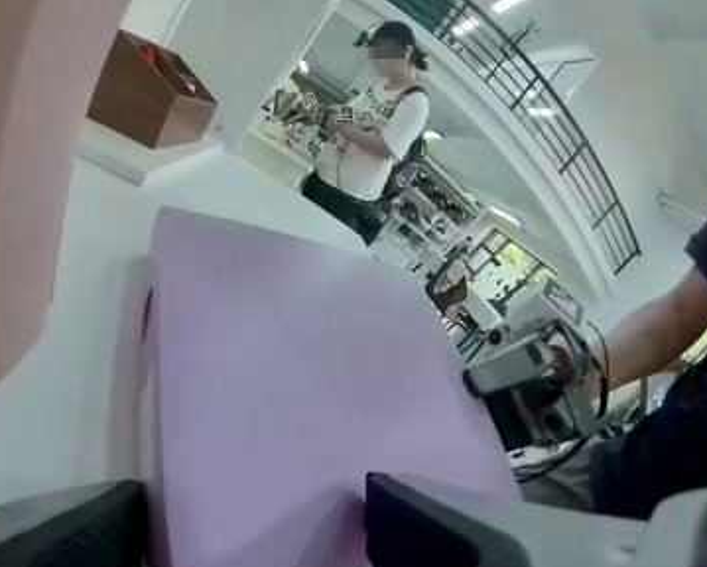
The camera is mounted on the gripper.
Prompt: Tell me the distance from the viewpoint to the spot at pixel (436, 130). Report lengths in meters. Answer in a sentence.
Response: The distance from the camera to the spot at pixel (436, 130) is 4.925 m.

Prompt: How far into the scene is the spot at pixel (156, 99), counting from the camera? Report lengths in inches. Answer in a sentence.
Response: Measured from the camera, the spot at pixel (156, 99) is 10.6 in away.

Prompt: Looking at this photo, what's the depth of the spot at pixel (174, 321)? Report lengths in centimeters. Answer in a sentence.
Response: The camera sees the spot at pixel (174, 321) at a depth of 8.7 cm.

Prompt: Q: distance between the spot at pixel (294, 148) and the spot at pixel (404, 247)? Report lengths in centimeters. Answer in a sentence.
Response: As the crow flies, the spot at pixel (294, 148) to the spot at pixel (404, 247) is 323.5 cm.

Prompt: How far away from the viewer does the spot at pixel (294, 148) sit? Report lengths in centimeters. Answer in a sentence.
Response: The range from the camera to the spot at pixel (294, 148) is 149.0 cm.

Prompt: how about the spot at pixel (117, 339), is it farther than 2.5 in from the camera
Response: Yes

